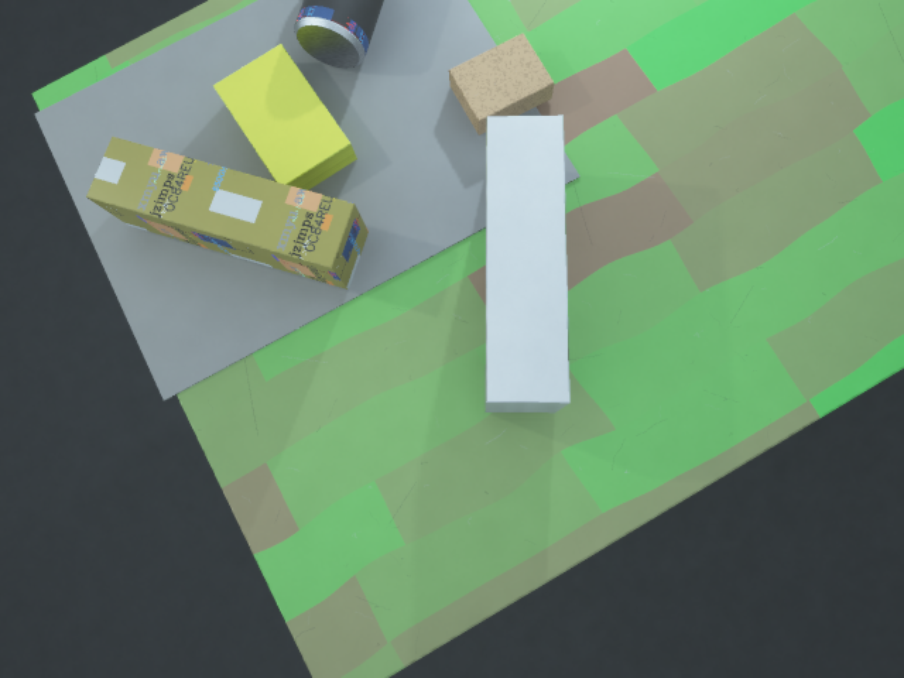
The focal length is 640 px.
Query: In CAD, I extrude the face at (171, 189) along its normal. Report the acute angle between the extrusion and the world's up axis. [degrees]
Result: roughly 0 degrees
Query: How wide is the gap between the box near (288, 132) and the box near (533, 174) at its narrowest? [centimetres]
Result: roughly 11.9cm
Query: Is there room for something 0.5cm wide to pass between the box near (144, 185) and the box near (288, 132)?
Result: yes
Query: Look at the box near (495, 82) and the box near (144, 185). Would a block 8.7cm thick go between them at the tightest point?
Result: yes
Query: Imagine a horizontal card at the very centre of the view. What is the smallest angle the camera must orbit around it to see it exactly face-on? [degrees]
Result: roughly 11 degrees
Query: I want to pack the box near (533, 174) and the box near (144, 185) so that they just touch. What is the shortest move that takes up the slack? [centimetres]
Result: roughly 10.5cm
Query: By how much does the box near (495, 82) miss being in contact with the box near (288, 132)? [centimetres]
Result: roughly 10.9cm
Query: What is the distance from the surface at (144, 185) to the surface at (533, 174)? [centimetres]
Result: roughly 31.5cm
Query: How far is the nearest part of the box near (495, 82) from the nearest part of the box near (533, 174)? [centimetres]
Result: roughly 3.5cm
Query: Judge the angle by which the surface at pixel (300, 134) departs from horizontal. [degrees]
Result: roughly 0 degrees
